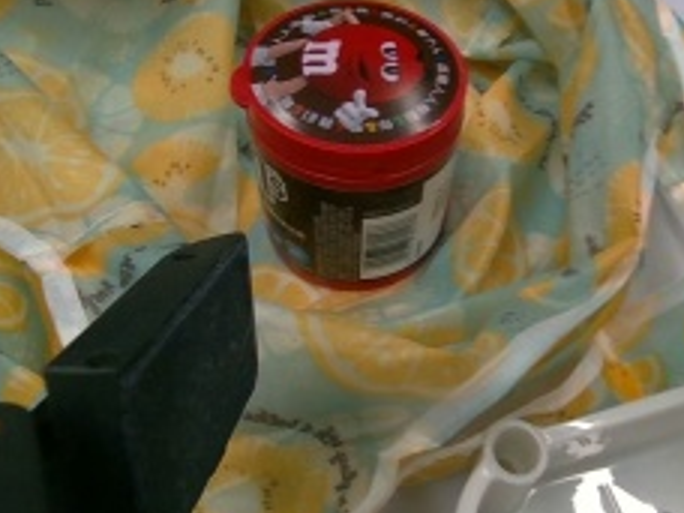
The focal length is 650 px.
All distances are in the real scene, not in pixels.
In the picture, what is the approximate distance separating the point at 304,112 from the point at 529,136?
0.111 m

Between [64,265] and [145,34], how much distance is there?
0.422ft

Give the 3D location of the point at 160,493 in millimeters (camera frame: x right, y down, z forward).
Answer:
(-19, 25, 74)

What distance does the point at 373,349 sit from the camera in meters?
0.148

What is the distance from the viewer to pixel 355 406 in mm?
157

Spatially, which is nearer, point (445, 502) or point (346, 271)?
point (445, 502)

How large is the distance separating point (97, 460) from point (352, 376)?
8.5 cm

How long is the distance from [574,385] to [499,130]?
0.104 meters

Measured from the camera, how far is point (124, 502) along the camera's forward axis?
7.0 cm

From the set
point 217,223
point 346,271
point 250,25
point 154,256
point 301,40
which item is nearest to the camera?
point 154,256

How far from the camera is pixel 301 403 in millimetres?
157

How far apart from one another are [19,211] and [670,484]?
0.206 metres

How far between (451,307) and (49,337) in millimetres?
105

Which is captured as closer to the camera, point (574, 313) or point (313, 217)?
point (574, 313)

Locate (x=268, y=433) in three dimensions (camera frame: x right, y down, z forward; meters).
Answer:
(-0.017, 0.043, 0.165)

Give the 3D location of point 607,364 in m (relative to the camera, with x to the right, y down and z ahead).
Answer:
(0.081, 0.033, 0.191)

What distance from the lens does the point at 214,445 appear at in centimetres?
8.6

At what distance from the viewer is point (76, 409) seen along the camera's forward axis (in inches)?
2.68

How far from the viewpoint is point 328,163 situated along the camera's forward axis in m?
0.174

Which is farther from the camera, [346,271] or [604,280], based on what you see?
[346,271]

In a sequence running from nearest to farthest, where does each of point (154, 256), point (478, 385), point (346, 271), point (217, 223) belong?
point (478, 385)
point (154, 256)
point (346, 271)
point (217, 223)

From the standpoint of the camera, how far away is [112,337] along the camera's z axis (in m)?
0.073

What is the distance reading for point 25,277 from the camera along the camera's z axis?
7.36 inches
